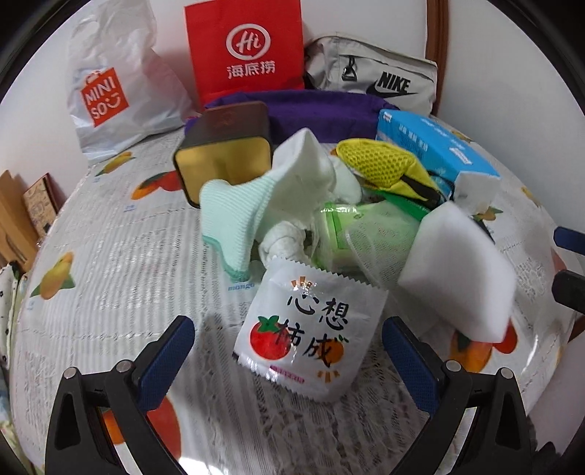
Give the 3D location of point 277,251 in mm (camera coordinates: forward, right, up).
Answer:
(124, -6, 1)

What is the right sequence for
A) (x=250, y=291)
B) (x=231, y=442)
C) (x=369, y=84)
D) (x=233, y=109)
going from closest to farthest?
1. (x=231, y=442)
2. (x=250, y=291)
3. (x=233, y=109)
4. (x=369, y=84)

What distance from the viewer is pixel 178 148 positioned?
0.15m

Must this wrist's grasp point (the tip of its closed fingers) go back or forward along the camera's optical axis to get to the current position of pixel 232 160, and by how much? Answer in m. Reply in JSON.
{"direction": "forward", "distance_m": 0.030}

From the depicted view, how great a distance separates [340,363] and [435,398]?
0.05 meters

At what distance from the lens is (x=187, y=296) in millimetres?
134

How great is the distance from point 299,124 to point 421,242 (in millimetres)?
219

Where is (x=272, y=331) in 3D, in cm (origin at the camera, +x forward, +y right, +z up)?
(10.5, -0.8, -3.8)

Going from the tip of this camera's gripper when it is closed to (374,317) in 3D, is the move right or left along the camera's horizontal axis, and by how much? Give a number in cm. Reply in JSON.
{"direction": "right", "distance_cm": 4.1}

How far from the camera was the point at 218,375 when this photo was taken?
0.10m

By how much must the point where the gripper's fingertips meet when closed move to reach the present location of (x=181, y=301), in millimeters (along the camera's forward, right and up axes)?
(1, -69, 4)

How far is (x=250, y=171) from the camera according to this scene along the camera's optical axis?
171mm

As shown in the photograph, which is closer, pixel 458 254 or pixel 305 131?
pixel 458 254

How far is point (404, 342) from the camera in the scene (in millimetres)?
83

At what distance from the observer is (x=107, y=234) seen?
0.575 ft

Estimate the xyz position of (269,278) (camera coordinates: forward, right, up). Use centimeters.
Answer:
(11.8, -1.0, -1.3)

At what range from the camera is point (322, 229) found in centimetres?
13.8

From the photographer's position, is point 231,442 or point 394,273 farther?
point 394,273

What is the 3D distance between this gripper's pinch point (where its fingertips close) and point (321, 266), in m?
0.04

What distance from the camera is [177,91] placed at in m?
0.31

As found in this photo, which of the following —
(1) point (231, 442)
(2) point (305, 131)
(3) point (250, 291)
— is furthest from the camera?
(3) point (250, 291)

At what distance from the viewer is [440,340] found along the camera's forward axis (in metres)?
0.11

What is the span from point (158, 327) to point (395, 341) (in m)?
0.14

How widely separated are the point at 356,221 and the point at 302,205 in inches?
1.50

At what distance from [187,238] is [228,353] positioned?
0.10 metres

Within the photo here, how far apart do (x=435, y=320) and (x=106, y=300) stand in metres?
0.23

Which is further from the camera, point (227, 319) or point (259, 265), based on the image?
point (259, 265)
